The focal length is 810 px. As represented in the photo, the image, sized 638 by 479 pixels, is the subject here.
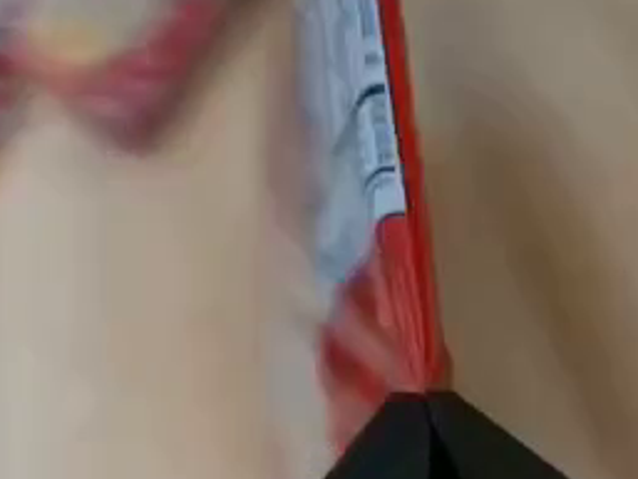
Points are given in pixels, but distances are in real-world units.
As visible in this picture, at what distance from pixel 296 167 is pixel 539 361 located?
10.4 cm

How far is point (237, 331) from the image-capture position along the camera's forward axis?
238 millimetres

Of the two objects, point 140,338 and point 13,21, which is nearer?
point 140,338

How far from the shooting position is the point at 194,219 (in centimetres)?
27.0

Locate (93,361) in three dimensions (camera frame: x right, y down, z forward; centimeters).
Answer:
(-7.5, 4.1, 26.7)

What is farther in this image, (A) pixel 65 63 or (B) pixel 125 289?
(A) pixel 65 63

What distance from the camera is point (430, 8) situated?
0.250 m

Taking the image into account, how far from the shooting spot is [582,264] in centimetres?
18.7

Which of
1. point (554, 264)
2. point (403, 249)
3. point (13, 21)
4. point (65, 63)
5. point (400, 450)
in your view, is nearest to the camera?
point (400, 450)

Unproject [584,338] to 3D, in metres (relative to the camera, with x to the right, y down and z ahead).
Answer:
(0.060, 0.023, 0.179)

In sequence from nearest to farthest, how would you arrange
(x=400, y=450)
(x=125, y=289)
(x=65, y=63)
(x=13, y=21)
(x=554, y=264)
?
(x=400, y=450)
(x=554, y=264)
(x=125, y=289)
(x=65, y=63)
(x=13, y=21)

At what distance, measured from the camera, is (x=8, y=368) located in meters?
0.290

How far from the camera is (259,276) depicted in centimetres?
24.2

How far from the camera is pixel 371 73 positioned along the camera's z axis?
0.138m

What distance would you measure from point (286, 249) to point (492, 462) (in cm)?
16.3

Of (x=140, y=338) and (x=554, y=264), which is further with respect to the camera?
(x=140, y=338)

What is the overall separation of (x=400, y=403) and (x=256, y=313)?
138 millimetres

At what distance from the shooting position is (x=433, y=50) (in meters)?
0.242

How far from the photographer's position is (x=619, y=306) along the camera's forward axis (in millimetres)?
178

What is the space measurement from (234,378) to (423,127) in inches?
3.54

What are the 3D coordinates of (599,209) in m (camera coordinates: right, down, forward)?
(0.067, -0.007, 0.191)

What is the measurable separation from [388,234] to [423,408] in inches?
1.26

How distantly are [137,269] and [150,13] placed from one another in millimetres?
103
